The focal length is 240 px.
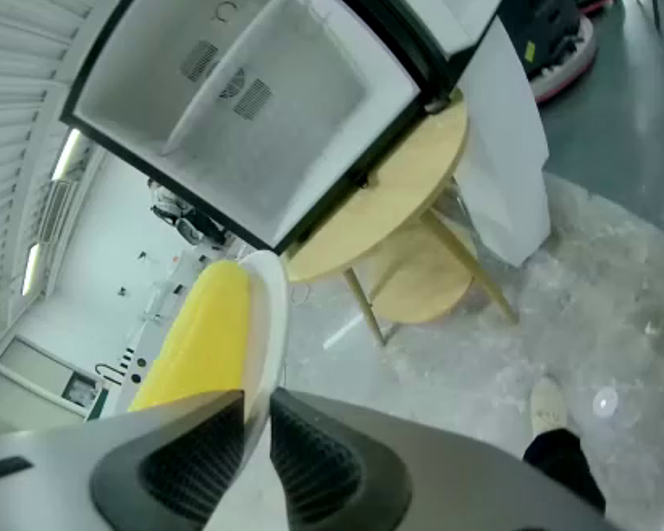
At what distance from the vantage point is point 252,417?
10.0 centimetres

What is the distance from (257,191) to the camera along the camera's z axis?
0.58 metres

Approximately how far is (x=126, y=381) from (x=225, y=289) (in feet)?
8.18

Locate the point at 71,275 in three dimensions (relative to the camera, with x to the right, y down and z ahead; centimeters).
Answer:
(-486.7, 12.8, 296.9)

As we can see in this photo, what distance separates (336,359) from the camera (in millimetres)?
1147

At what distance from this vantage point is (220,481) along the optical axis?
7.7cm

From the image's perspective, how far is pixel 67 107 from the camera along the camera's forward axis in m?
0.20

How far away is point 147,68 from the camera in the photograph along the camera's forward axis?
32.1cm

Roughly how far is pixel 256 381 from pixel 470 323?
3.107 feet

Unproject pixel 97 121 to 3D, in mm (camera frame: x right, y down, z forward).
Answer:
(-346, -240, 238)

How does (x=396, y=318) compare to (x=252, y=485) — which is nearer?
(x=396, y=318)

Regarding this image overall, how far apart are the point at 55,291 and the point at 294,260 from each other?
6016 millimetres

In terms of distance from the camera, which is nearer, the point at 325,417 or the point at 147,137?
the point at 325,417

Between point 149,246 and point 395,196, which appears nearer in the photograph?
point 395,196

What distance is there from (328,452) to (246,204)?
497 millimetres

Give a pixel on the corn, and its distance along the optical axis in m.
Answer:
[196, 336], 0.111 m

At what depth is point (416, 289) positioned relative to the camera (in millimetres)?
774

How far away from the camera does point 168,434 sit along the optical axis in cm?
5.3
